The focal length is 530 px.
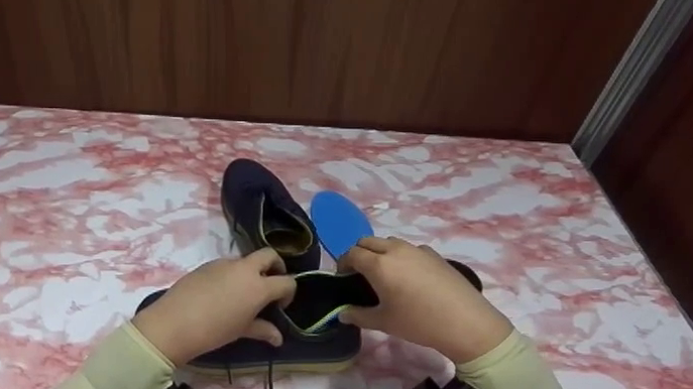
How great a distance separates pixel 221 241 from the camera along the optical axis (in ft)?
2.362

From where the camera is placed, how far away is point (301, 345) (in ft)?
1.882

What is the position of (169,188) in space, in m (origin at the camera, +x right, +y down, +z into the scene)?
(-0.267, -0.009, 0.770)

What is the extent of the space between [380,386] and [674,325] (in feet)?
1.369

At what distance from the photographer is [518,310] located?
0.740 metres

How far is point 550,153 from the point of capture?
3.349 ft

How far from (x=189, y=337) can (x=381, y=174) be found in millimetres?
500

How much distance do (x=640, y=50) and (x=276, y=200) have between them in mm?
655

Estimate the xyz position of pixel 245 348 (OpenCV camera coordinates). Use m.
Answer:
(-0.111, 0.170, 0.572)

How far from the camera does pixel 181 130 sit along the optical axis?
0.881m

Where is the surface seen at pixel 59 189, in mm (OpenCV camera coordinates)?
(-422, -8, 727)

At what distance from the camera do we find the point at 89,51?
0.800 meters

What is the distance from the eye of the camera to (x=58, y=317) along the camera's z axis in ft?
1.914

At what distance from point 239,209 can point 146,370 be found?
0.995 feet

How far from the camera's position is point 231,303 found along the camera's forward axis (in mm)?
483

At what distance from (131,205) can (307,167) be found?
11.35 inches

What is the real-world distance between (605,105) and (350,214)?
518 millimetres

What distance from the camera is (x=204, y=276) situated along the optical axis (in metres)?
0.491
